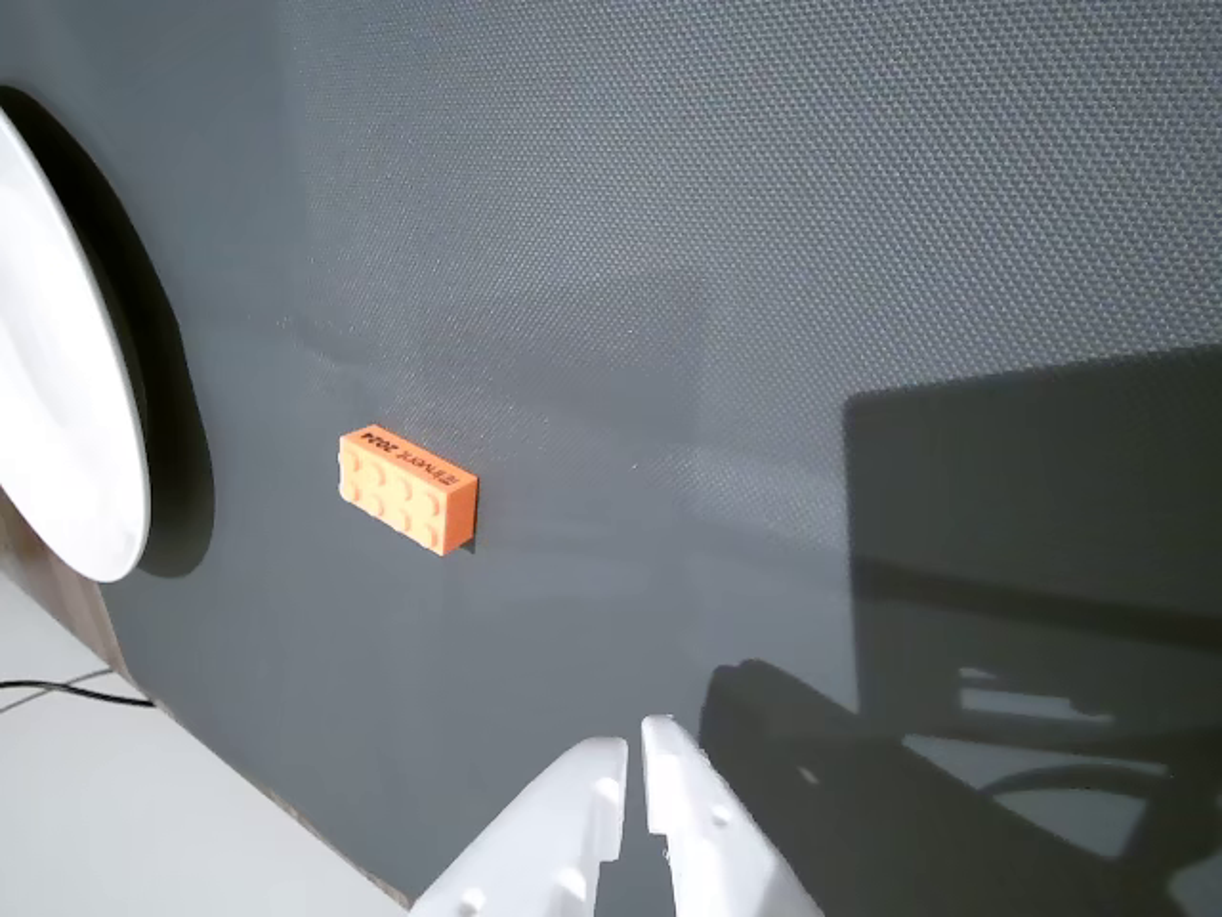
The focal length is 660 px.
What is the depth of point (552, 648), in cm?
16.2
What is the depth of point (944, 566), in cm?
10.1
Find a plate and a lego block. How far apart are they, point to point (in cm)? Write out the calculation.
Plate: pixel (67, 383), depth ≈ 25.9 cm
Lego block: pixel (407, 484), depth ≈ 15.4 cm
Offset in the image plane ≈ 16.1 cm
Depth offset = 25.9 - 15.4 = 10.5 cm
Straight-line distance = √(offset in the image plane² + depth offset²) = √(16.1² + 10.5²) = 19.2 cm
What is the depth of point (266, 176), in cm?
16.5
